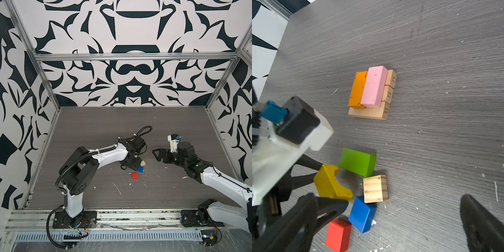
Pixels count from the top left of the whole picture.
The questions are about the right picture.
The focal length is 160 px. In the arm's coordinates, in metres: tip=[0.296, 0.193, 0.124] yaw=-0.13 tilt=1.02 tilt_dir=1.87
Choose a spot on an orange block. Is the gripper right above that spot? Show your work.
Orange block: pixel (358, 90)
Where the gripper would land: (443, 193)
Error right in the picture ≈ -0.107 m
Error up in the picture ≈ 0.143 m
Picture right, in the arm's axes = (cos(yaw), sin(yaw)) = (cos(-0.13), sin(-0.13)) = (0.992, -0.130)
Picture up, in the arm's axes = (-sin(yaw), cos(yaw)) = (0.130, 0.992)
Move = error right × picture right + error up × picture up = -0.107 × (0.992, -0.130) + 0.143 × (0.130, 0.992) = (-0.088, 0.156) m
Target = tip + move = (0.296, 0.193) + (-0.088, 0.156) = (0.208, 0.349) m
Distance to move = √((-0.088)² + 0.156²) = 0.179 m
Lined up (within 0.02 m)? 0.179 ≥ 0.02, so no
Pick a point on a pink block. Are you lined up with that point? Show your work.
Pink block: pixel (374, 86)
Where the gripper would land: (443, 193)
Error right in the picture ≈ -0.074 m
Error up in the picture ≈ 0.139 m
Picture right, in the arm's axes = (cos(yaw), sin(yaw)) = (cos(-0.13), sin(-0.13)) = (0.992, -0.130)
Picture up, in the arm's axes = (-sin(yaw), cos(yaw)) = (0.130, 0.992)
Move = error right × picture right + error up × picture up = -0.074 × (0.992, -0.130) + 0.139 × (0.130, 0.992) = (-0.055, 0.148) m
Target = tip + move = (0.296, 0.193) + (-0.055, 0.148) = (0.241, 0.341) m
Distance to move = √((-0.055)² + 0.148²) = 0.158 m
Lined up (within 0.02 m)? 0.158 ≥ 0.02, so no
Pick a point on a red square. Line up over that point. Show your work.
Red square: pixel (339, 234)
Where the gripper would land: (443, 193)
Error right in the picture ≈ -0.143 m
Error up in the picture ≈ -0.048 m
Picture right, in the arm's axes = (cos(yaw), sin(yaw)) = (cos(-0.13), sin(-0.13)) = (0.992, -0.130)
Picture up, in the arm's axes = (-sin(yaw), cos(yaw)) = (0.130, 0.992)
Move = error right × picture right + error up × picture up = -0.143 × (0.992, -0.130) + (-0.048) × (0.130, 0.992) = (-0.148, -0.029) m
Target = tip + move = (0.296, 0.193) + (-0.148, -0.029) = (0.148, 0.164) m
Distance to move = √((-0.148)² + (-0.029)²) = 0.151 m
Lined up before moving (within 0.02 m)? 0.151 ≥ 0.02, so no
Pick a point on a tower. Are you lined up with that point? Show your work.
Tower: pixel (370, 112)
Where the gripper would land: (443, 193)
Error right in the picture ≈ -0.093 m
Error up in the picture ≈ 0.108 m
Picture right, in the arm's axes = (cos(yaw), sin(yaw)) = (cos(-0.13), sin(-0.13)) = (0.992, -0.130)
Picture up, in the arm's axes = (-sin(yaw), cos(yaw)) = (0.130, 0.992)
Move = error right × picture right + error up × picture up = -0.093 × (0.992, -0.130) + 0.108 × (0.130, 0.992) = (-0.078, 0.119) m
Target = tip + move = (0.296, 0.193) + (-0.078, 0.119) = (0.218, 0.312) m
Distance to move = √((-0.078)² + 0.119²) = 0.142 m
Lined up (within 0.02 m)? 0.142 ≥ 0.02, so no
